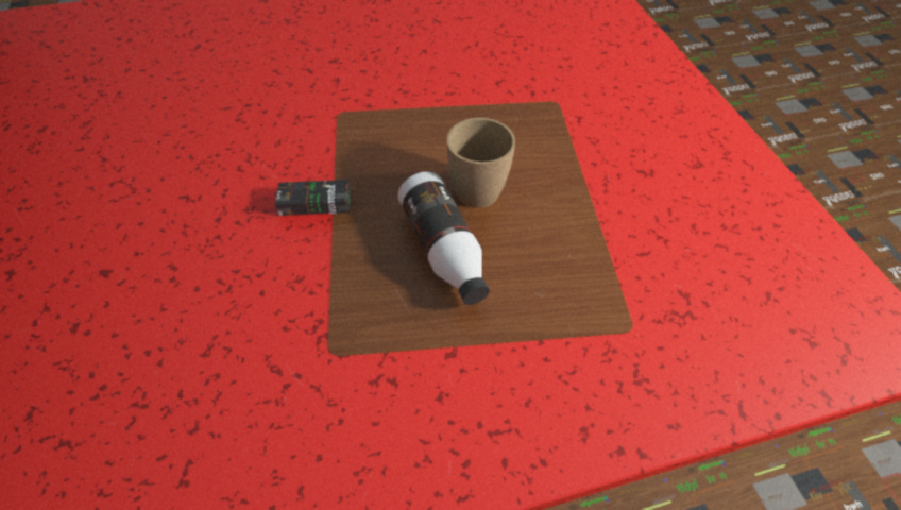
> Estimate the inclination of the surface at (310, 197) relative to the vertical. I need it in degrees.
88
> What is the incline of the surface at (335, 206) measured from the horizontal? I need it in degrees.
88
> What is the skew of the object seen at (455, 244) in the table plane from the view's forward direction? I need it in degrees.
24
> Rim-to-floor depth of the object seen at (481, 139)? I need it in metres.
0.084
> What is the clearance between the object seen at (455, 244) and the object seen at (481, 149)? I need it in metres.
0.012
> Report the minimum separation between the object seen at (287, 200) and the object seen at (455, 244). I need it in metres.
0.060
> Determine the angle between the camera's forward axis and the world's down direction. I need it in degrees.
37
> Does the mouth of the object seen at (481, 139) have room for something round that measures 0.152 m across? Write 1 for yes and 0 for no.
0
